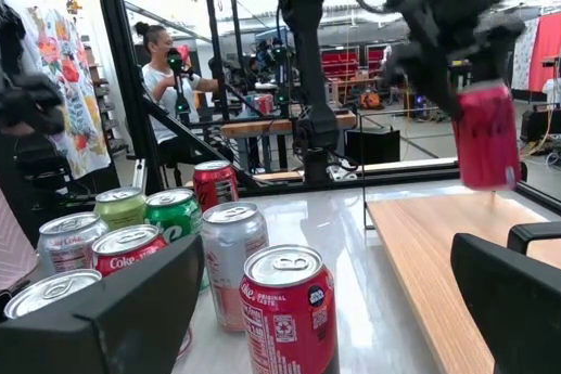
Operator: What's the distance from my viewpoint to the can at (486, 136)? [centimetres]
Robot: 40.4 cm
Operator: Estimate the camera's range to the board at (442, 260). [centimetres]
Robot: 36.8 cm
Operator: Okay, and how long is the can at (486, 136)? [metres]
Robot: 0.129 m
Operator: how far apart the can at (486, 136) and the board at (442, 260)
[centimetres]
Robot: 15.7 cm
